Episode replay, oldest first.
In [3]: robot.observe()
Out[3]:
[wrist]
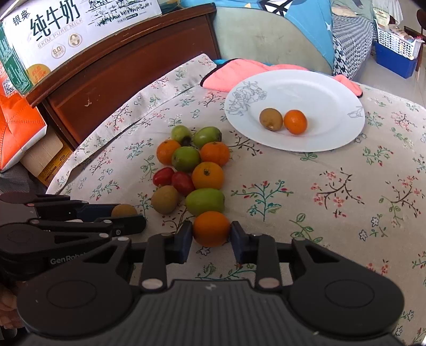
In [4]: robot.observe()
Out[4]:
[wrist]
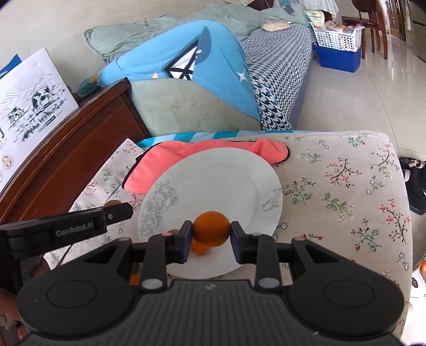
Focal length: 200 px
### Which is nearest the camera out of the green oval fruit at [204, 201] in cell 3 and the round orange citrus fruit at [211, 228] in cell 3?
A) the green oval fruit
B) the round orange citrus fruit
B

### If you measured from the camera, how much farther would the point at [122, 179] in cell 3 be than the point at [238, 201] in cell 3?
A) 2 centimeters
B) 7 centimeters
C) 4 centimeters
B

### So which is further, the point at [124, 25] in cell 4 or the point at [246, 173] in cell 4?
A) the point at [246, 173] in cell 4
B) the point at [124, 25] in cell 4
B

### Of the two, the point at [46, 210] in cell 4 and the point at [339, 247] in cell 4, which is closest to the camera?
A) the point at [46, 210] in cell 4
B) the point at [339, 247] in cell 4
B

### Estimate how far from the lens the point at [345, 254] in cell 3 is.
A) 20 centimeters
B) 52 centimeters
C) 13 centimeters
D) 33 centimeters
C

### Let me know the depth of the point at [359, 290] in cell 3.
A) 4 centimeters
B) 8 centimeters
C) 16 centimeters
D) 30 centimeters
A

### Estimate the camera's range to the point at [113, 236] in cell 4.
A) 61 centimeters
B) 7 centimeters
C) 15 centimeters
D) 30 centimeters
D

